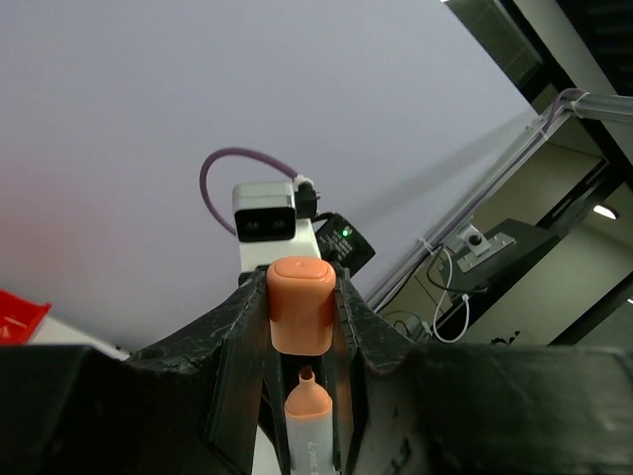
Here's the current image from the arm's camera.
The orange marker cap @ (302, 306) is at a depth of 0.13 metres.
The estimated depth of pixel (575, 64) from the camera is 2.76 metres.
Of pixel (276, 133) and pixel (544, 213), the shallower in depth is pixel (276, 133).
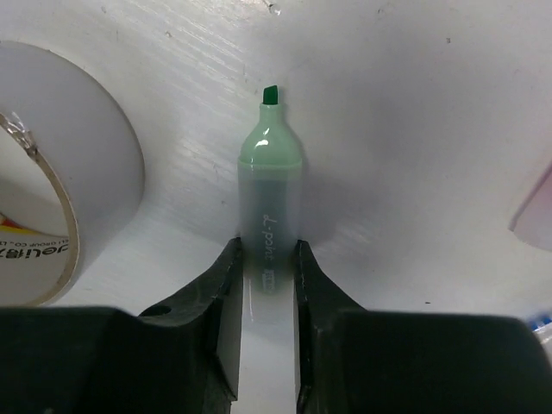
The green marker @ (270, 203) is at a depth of 0.13 metres.
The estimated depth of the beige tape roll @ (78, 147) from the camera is 0.10 metres.
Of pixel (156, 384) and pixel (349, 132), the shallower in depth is pixel (156, 384).
